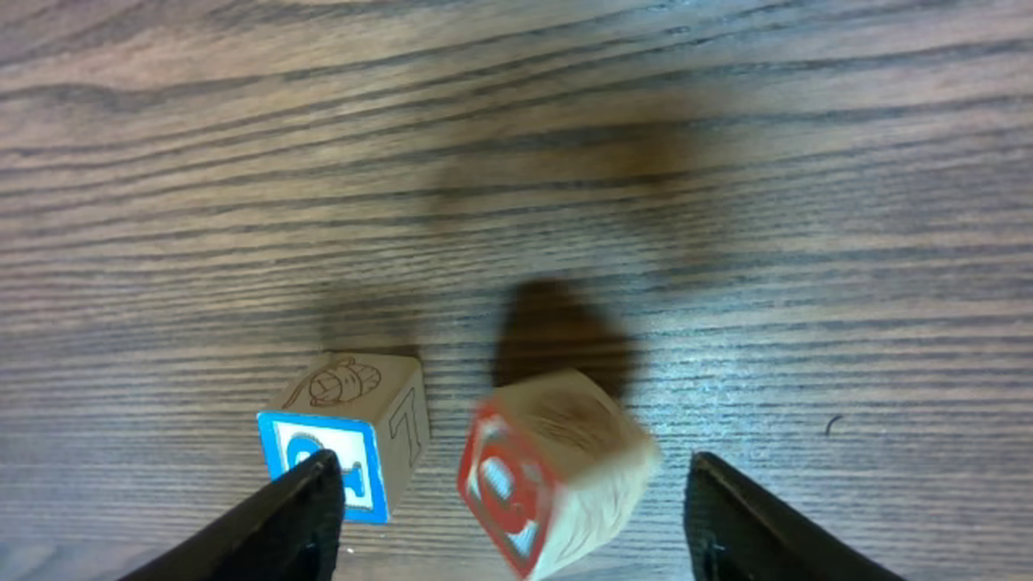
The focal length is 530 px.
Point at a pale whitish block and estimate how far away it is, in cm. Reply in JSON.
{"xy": [349, 410], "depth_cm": 11.9}
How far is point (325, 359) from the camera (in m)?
0.143
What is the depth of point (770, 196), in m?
0.111
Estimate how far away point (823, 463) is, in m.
0.130
